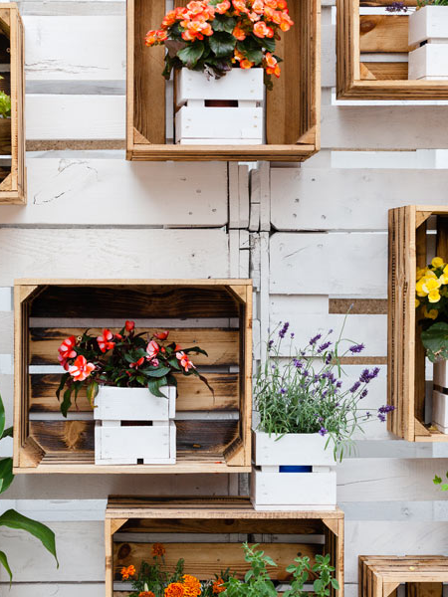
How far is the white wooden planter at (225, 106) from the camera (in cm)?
208.4
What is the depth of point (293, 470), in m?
2.07
